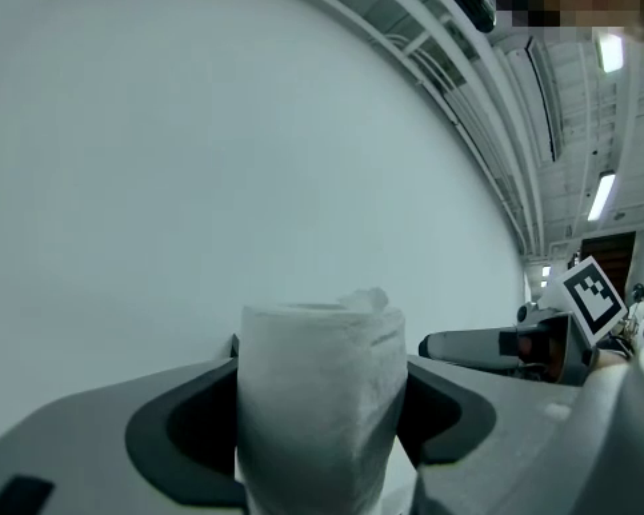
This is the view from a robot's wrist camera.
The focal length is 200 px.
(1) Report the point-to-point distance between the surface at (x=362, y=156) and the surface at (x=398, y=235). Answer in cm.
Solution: About 28.3 centimetres
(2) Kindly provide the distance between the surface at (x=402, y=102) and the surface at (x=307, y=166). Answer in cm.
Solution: About 81.3 centimetres
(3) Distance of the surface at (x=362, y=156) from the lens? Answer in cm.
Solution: About 59.3 centimetres
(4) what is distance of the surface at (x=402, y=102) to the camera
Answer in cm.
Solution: About 83.8 centimetres
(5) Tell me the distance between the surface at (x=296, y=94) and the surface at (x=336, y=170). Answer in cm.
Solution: About 25.6 centimetres
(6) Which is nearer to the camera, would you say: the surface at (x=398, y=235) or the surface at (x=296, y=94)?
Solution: The surface at (x=296, y=94)
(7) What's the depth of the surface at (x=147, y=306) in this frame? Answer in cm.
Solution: About 26.3 centimetres
